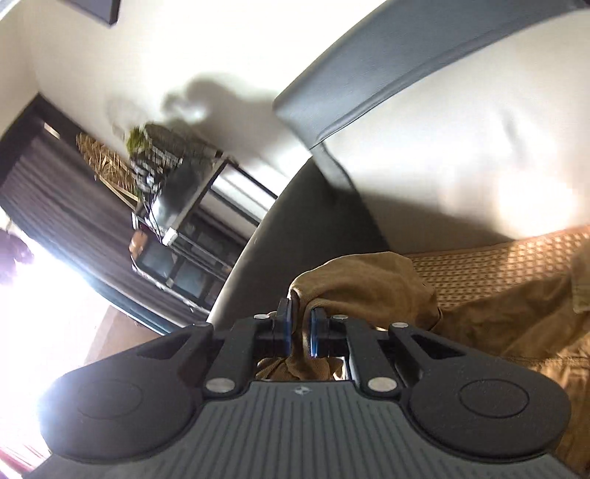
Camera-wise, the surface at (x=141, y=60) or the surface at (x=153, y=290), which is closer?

In this photo, of the surface at (x=141, y=60) and the surface at (x=153, y=290), the one closer to the camera is the surface at (x=141, y=60).

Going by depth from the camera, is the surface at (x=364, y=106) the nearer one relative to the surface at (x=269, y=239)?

Yes

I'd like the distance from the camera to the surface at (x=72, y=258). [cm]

The surface at (x=72, y=258) lies at roughly 122.6 centimetres from the camera.

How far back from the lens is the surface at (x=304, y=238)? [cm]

In this image, the depth of the surface at (x=304, y=238) is roughly 55.4 centimetres.

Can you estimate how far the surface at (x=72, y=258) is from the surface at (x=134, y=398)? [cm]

From the surface at (x=134, y=398) to the surface at (x=72, y=258) it is 176.7 centimetres.

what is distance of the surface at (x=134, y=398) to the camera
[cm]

From the viewpoint of this photo, the surface at (x=134, y=398) is 4.6 centimetres away.

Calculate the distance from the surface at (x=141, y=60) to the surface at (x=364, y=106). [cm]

The real-world distance between the surface at (x=141, y=60) and the surface at (x=364, y=106) is approximately 71.6 centimetres.

